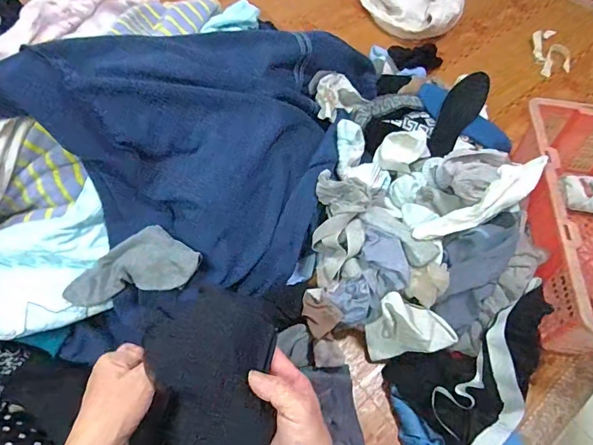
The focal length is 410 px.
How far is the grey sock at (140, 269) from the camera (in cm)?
58.9
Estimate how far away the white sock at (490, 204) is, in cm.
67.7
